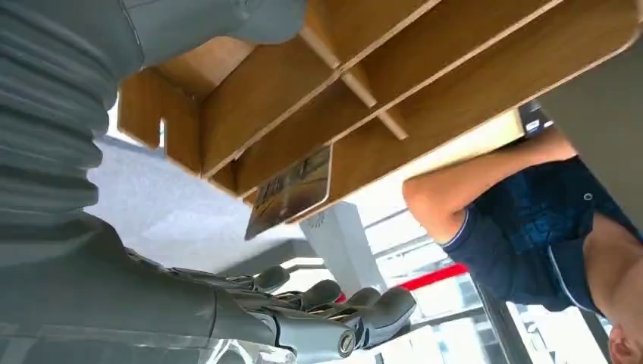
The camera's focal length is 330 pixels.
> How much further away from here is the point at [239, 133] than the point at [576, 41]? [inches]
About 1.7 inches
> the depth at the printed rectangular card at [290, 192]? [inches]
About 6.6 inches
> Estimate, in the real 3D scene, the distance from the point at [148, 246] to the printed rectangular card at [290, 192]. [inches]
About 104.0 inches
